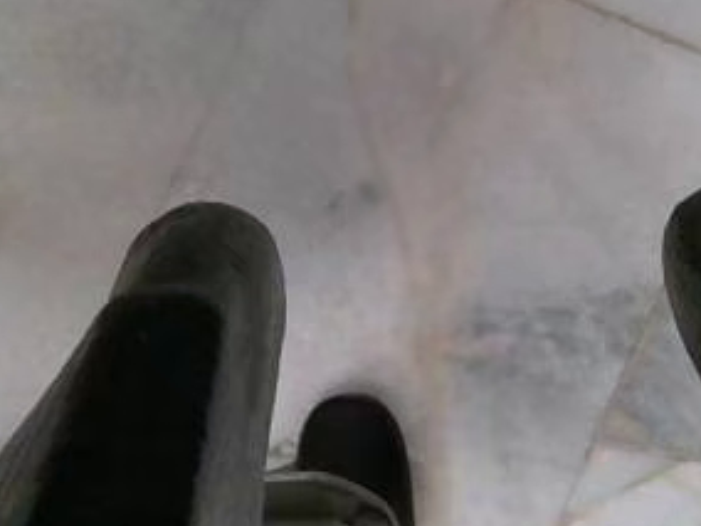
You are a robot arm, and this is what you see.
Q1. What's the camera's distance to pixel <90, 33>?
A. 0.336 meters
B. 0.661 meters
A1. B

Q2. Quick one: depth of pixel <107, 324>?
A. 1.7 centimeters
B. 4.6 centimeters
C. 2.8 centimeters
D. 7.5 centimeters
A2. D

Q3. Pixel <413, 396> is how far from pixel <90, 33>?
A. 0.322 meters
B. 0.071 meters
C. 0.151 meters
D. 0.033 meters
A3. A

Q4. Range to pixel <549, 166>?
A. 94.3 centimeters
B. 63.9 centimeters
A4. B

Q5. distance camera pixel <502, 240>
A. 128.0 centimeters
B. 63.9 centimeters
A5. B

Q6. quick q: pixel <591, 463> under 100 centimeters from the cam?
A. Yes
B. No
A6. A

